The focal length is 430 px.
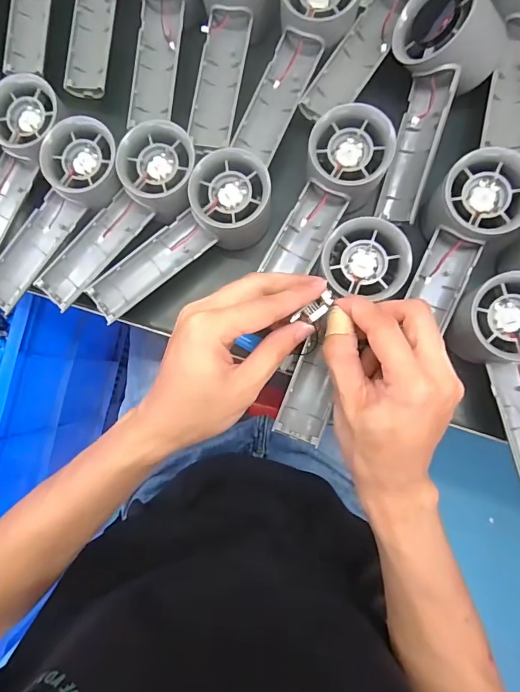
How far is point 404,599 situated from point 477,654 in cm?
6.5

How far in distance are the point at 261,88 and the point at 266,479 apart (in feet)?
1.202

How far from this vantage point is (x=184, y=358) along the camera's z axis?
0.246m

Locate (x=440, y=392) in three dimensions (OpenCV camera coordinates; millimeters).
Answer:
(100, 26, 248)

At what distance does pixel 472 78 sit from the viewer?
325 millimetres

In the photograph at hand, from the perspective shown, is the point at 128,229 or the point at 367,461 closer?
the point at 367,461

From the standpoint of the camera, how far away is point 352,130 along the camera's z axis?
0.304 meters

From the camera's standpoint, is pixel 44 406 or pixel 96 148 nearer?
pixel 96 148

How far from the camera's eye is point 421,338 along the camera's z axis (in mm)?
259

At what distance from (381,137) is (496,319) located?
0.478 feet

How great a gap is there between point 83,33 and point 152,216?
0.556 feet

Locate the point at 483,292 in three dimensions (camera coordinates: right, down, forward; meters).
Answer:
(0.143, -0.034, 0.289)

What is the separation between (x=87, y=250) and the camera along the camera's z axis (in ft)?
1.083

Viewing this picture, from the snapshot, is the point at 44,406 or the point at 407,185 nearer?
the point at 407,185

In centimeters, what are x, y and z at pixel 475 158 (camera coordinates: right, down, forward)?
(13.7, -12.0, 28.7)

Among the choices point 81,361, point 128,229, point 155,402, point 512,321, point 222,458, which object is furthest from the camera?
point 81,361

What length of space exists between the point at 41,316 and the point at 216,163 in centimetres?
32.4

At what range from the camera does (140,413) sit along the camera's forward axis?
27.1 centimetres

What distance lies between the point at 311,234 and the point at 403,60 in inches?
5.38

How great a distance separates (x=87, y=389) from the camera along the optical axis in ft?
2.098

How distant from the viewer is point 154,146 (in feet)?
1.020

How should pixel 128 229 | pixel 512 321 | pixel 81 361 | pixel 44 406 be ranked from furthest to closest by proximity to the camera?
pixel 81 361, pixel 44 406, pixel 128 229, pixel 512 321

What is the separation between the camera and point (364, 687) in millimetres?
270
